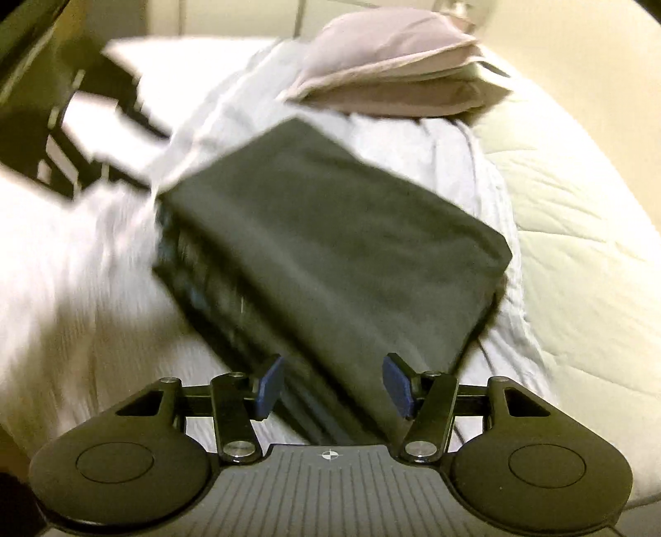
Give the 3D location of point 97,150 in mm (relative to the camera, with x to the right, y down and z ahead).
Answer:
(-465, -269, 421)

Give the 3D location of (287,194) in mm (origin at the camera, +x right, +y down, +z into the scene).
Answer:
(-46, -92, 289)

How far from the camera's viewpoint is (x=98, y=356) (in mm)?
208

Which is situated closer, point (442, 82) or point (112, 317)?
point (112, 317)

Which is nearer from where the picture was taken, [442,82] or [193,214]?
[193,214]

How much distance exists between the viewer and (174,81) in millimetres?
627

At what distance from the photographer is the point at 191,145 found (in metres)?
0.453

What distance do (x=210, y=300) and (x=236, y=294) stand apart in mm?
33

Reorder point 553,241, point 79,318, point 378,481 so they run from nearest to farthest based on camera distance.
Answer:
1. point 378,481
2. point 79,318
3. point 553,241

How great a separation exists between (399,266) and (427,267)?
0.104 feet

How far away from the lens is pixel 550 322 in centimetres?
28.5

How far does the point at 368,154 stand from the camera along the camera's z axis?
51.5cm

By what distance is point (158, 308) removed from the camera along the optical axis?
0.251m

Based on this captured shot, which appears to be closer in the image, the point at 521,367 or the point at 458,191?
the point at 521,367

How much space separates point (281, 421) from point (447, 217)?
0.265 meters

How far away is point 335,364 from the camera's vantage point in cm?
21.6

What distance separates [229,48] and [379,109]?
723 mm

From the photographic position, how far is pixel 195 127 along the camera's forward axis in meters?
0.489

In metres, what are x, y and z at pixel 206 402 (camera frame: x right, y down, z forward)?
(-0.038, 0.034, 0.080)

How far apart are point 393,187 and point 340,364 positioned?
20.7 centimetres

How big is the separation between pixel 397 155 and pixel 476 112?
283 mm

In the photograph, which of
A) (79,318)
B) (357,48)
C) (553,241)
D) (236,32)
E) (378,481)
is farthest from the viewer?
(236,32)

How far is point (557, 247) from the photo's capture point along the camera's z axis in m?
0.337
